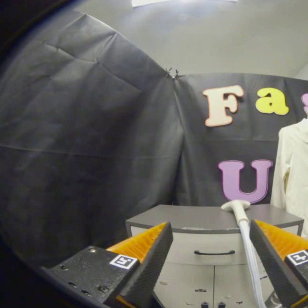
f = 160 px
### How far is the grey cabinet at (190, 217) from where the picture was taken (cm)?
roughly 46.2 centimeters

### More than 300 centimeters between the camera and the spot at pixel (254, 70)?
no

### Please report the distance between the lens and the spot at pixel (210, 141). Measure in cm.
roughly 83.9 centimeters

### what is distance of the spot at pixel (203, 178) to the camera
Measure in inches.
roughly 32.8 inches

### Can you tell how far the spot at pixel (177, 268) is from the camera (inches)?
roughly 13.4 inches

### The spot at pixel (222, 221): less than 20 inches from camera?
yes

